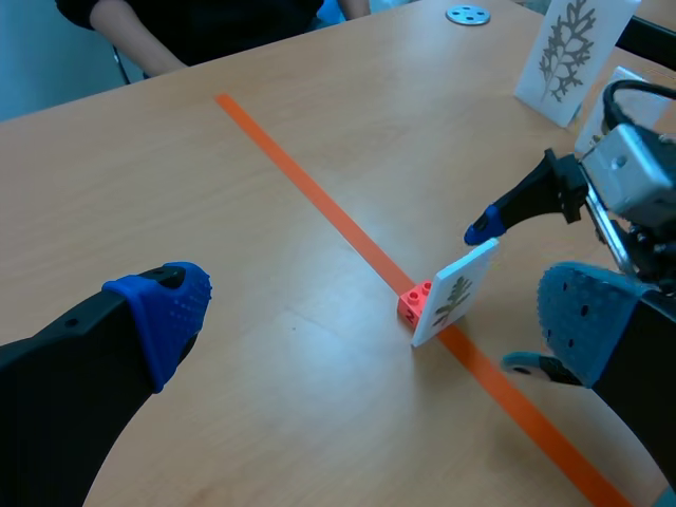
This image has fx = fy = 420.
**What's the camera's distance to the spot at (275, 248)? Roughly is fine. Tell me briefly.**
Somewhere near 15 inches.

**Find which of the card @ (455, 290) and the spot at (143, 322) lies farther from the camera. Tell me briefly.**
The farther one is the card @ (455, 290).

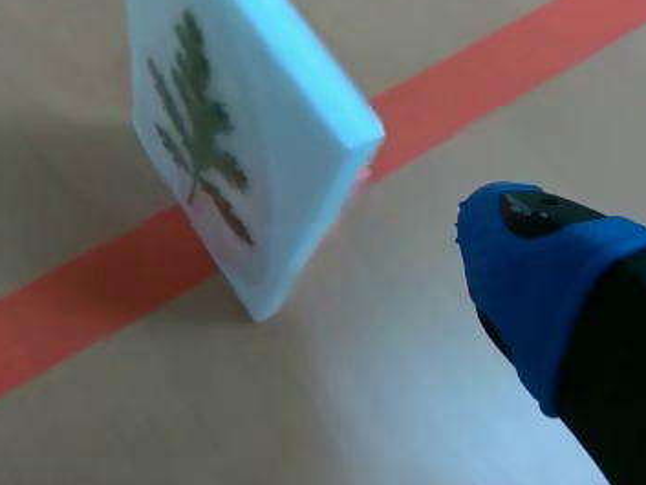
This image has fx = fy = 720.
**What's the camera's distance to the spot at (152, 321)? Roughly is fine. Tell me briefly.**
Somewhere near 7 inches.

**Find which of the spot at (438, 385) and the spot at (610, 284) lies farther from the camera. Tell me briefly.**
The farther one is the spot at (438, 385).

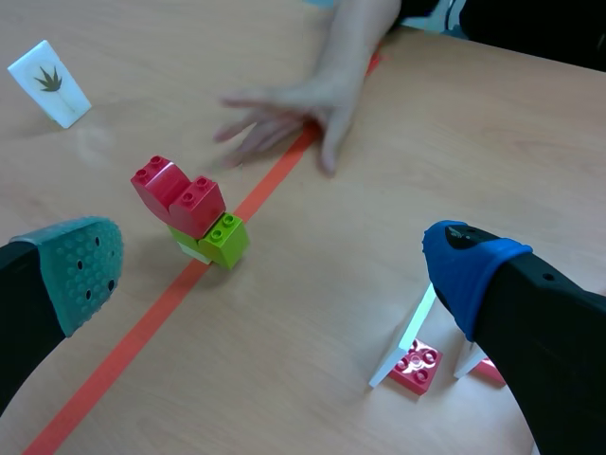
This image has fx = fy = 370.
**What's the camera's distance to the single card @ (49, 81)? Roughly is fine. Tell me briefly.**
Somewhere near 17 inches.

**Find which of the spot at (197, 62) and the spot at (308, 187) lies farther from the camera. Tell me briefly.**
The farther one is the spot at (197, 62).

